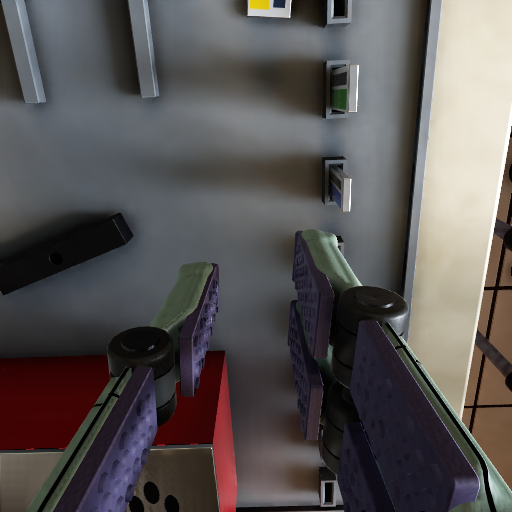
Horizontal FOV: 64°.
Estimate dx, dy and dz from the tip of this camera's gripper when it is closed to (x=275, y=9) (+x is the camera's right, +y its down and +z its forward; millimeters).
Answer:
(10, -136, 68)

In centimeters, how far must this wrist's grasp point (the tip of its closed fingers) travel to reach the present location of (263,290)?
12.7

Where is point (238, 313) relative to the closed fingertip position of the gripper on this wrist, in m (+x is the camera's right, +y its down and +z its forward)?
(-0.011, 0.019, 0.133)

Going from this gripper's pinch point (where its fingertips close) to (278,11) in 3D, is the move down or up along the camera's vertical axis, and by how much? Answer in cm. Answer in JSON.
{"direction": "up", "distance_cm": 13.5}

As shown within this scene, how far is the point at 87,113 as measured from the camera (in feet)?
0.719

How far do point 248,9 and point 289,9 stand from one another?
0.020 meters

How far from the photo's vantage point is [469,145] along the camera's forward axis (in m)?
0.231

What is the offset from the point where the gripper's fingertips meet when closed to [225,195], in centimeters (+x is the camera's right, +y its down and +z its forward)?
(-1.7, -5.2, 10.5)

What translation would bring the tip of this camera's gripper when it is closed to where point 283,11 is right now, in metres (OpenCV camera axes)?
(0.014, -0.135, 0.068)

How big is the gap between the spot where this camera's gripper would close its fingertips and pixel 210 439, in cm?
10.5

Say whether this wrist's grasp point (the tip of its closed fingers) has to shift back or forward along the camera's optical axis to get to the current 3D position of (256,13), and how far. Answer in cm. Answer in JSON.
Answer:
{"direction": "forward", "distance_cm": 6.9}

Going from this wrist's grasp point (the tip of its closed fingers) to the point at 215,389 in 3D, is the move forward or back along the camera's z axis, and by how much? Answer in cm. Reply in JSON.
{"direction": "forward", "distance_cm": 10.7}

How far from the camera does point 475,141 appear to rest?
0.230 meters

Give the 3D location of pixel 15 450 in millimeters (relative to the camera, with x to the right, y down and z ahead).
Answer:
(-118, 95, 201)

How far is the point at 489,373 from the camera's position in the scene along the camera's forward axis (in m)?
1.235

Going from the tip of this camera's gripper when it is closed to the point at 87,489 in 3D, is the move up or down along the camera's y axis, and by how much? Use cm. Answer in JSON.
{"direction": "down", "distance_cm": 1.6}

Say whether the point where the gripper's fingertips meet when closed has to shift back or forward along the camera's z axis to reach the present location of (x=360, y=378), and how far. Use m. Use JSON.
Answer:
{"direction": "back", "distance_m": 0.049}

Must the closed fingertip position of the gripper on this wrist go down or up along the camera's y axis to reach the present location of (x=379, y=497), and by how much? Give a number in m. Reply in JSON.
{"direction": "down", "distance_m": 0.026}
